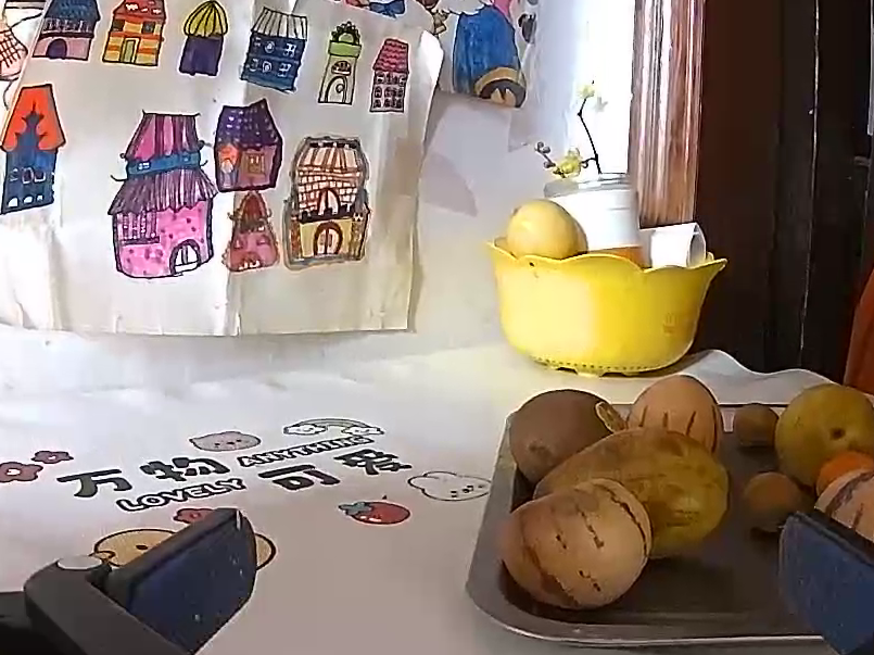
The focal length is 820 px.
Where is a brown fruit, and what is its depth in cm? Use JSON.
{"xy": [553, 427], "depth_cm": 36.6}
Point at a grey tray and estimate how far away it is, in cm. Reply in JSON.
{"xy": [716, 594], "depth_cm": 27.9}
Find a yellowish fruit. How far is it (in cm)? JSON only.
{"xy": [831, 423], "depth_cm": 36.7}
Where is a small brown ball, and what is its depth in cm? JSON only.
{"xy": [752, 423], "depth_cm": 46.2}
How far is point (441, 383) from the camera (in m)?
0.61
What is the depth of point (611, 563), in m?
0.25
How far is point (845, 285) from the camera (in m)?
0.98
